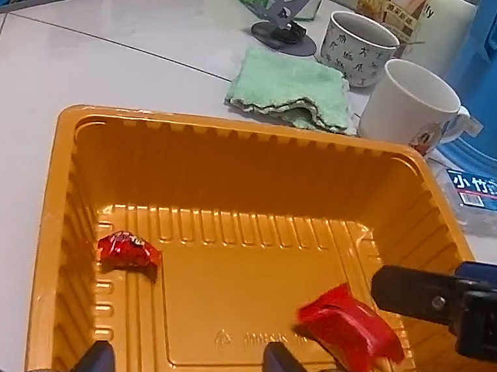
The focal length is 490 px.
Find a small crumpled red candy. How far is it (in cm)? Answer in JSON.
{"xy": [128, 250], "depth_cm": 29.7}
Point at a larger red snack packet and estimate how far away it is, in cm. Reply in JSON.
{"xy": [349, 326], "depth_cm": 27.7}
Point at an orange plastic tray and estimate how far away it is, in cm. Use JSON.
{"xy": [74, 187], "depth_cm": 27.0}
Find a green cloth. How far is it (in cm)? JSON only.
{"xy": [292, 89], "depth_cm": 44.8}
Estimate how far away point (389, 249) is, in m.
0.353
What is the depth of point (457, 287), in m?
0.161
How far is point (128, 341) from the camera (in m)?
0.275
